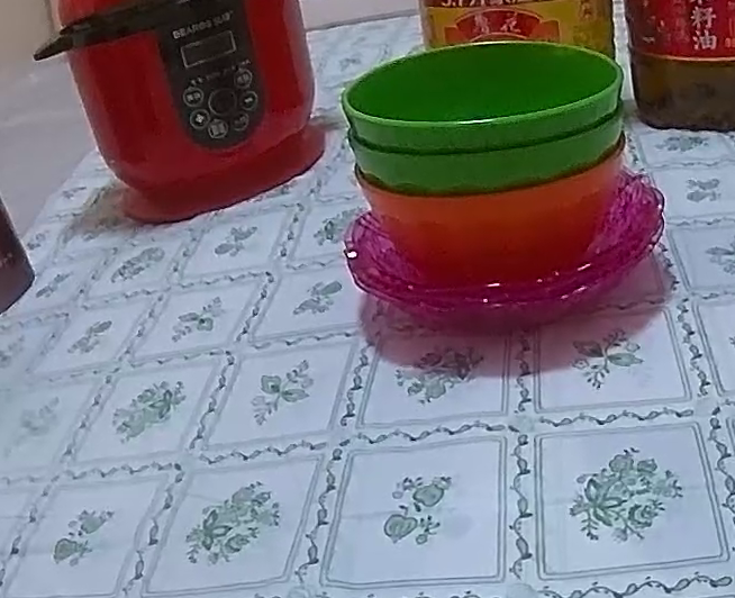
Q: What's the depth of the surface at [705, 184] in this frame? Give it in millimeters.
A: 574mm
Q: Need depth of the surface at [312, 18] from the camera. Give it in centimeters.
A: 135.4cm
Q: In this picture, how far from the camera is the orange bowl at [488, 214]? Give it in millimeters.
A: 412mm
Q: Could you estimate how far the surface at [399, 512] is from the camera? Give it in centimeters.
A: 35.2cm
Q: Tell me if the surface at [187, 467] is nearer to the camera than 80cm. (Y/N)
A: Y
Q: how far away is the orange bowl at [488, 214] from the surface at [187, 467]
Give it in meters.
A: 0.199m
